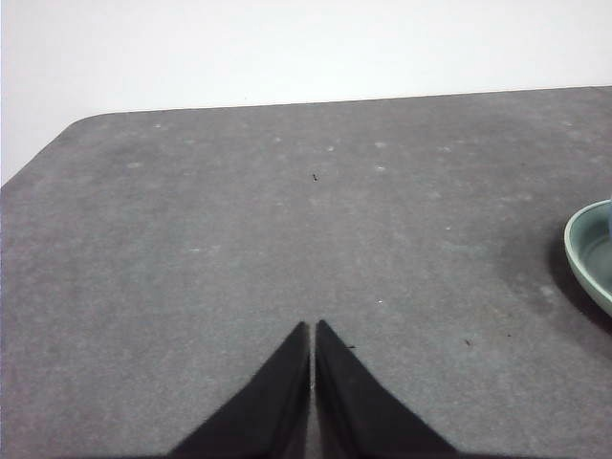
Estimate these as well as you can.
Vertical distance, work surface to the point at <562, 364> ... 0 centimetres
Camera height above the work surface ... 21 centimetres
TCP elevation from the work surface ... 12 centimetres
